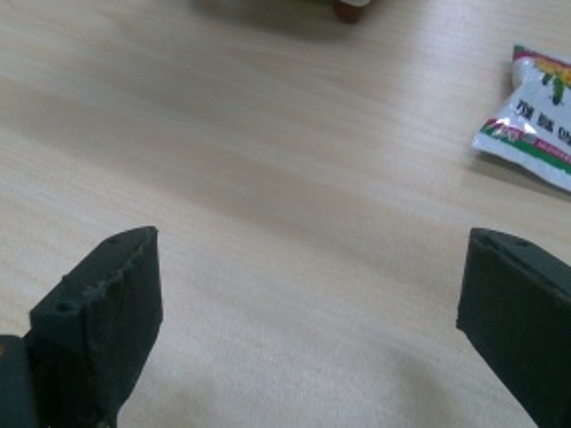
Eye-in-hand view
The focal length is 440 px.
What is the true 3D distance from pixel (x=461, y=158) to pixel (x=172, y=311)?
about 4.7 inches
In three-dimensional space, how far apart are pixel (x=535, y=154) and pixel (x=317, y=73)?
about 3.8 inches
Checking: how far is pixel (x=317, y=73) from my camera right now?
about 7.9 inches
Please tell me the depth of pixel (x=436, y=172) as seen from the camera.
about 6.4 inches
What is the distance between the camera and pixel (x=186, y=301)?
about 5.1 inches
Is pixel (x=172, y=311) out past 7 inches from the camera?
no
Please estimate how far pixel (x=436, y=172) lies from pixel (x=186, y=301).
about 3.9 inches
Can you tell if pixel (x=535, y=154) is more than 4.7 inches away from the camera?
yes
